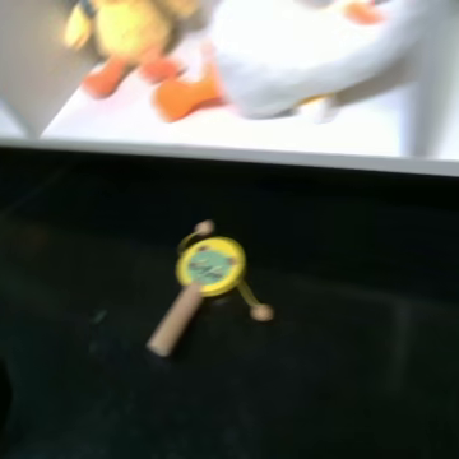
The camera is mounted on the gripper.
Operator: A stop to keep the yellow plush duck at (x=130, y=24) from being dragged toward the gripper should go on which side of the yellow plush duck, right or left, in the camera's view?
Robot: right
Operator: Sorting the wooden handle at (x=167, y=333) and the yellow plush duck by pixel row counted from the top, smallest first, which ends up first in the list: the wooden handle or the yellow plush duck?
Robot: the yellow plush duck
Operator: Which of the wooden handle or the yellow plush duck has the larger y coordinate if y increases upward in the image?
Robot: the yellow plush duck
